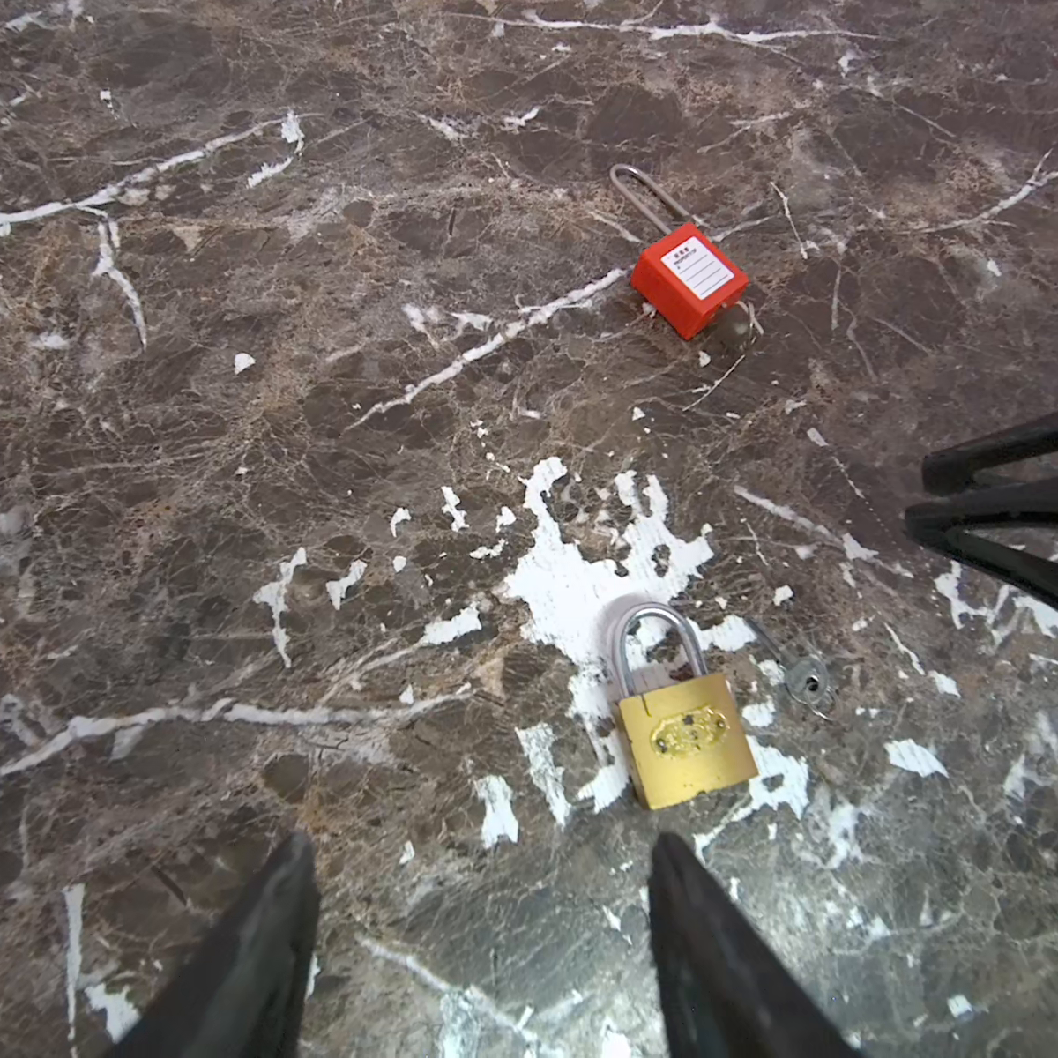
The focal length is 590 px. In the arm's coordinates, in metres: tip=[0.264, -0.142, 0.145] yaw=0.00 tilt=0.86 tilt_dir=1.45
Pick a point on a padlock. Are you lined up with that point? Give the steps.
Padlock: pixel (691, 755)
Where the gripper would land if lowered vertically: (420, 823)
Error right in the image ~ 0.102 m
Error up in the image ~ 0.021 m
Image right, in the arm's axes = (cos(yaw), sin(yaw)) = (cos(0.00), sin(0.00)) = (1.000, 0.000)
Image up, in the arm's axes = (-sin(yaw), cos(yaw)) = (0.000, 1.000)
Move = error right * image right + error up * image up = 0.102 * (1.000, 0.000) + 0.021 * (0.000, 1.000) = (0.102, 0.021) m
Goal = tip + move = (0.264, -0.142) + (0.102, 0.021) = (0.366, -0.121) m
Distance to move = sqrt(0.102**2 + 0.021**2) = 0.104 m
Lined up (within 0.02 m)? 0.104 >= 0.02, so no
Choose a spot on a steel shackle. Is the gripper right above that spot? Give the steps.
Steel shackle: pixel (638, 611)
Where the gripper would land if lowered vertically: (420, 823)
Error right in the image ~ 0.088 m
Error up in the image ~ 0.075 m
Image right, in the arm's axes = (cos(yaw), sin(yaw)) = (cos(0.00), sin(0.00)) = (1.000, 0.000)
Image up, in the arm's axes = (-sin(yaw), cos(yaw)) = (0.000, 1.000)
Move = error right * image right + error up * image up = 0.088 * (1.000, 0.000) + 0.075 * (0.000, 1.000) = (0.088, 0.075) m
Goal = tip + move = (0.264, -0.142) + (0.088, 0.075) = (0.352, -0.067) m
Distance to move = sqrt(0.088**2 + 0.075**2) = 0.116 m
Lined up (within 0.02 m)? 0.116 >= 0.02, so no
